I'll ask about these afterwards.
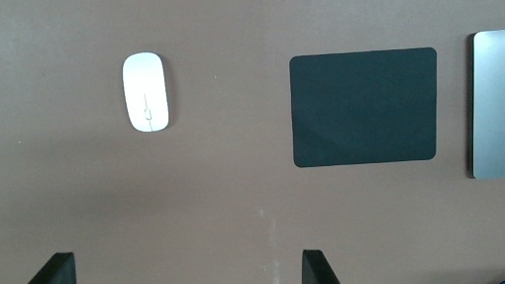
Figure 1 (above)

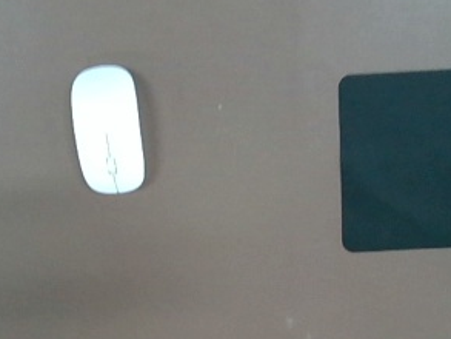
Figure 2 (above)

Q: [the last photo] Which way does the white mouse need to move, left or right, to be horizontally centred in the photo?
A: right
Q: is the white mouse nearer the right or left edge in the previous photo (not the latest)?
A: left
